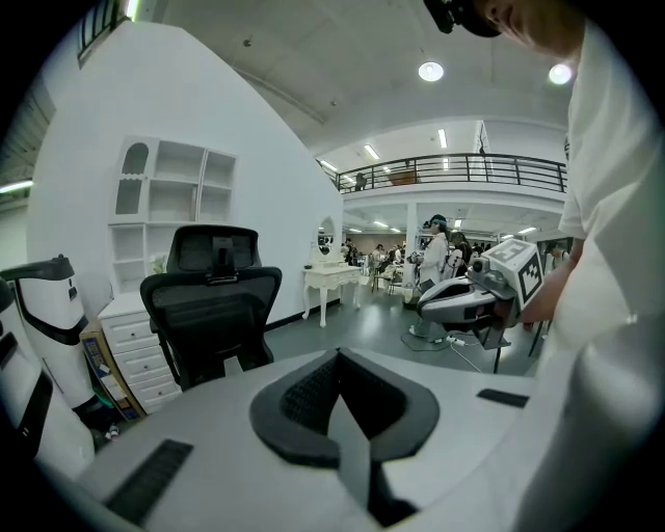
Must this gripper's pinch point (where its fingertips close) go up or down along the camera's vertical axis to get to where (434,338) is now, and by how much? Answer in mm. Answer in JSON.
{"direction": "down", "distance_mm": 867}

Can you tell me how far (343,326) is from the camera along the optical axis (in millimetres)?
2000

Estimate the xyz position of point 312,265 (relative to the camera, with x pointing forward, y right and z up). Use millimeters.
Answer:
(2159, -313, 0)

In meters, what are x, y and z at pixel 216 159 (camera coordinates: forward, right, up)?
(0.953, -0.968, 0.871)

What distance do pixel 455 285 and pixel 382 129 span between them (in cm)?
587.9

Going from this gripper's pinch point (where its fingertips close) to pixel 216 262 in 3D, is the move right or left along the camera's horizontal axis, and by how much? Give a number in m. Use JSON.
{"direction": "left", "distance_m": 0.328}

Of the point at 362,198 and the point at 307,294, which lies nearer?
the point at 307,294

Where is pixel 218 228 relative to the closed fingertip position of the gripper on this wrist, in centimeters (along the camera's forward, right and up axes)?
(27.9, -34.6, 16.3)

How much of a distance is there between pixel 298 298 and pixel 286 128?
2.232 metres

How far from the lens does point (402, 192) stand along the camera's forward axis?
141.03 inches

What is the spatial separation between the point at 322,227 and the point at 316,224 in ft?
0.469

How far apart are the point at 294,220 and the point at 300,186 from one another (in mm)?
467

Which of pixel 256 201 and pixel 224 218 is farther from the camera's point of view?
pixel 256 201

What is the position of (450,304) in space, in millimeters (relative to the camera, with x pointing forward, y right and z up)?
(182, 158, -54)

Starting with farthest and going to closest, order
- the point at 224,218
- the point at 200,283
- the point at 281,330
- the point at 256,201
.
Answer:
the point at 281,330
the point at 256,201
the point at 224,218
the point at 200,283

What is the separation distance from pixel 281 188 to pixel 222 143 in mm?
762

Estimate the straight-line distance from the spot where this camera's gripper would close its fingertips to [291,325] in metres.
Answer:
2.043

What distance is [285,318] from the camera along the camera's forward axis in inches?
75.62

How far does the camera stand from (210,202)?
1.022 m

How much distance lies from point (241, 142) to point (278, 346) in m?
2.089

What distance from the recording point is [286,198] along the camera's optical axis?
67.24 inches

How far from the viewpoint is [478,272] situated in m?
0.196

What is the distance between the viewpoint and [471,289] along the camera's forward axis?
18.9 centimetres

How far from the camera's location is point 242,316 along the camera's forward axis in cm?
52.6

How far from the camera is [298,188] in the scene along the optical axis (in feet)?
6.016

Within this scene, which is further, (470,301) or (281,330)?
(281,330)

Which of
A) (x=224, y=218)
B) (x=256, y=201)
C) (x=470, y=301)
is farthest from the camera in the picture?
(x=256, y=201)
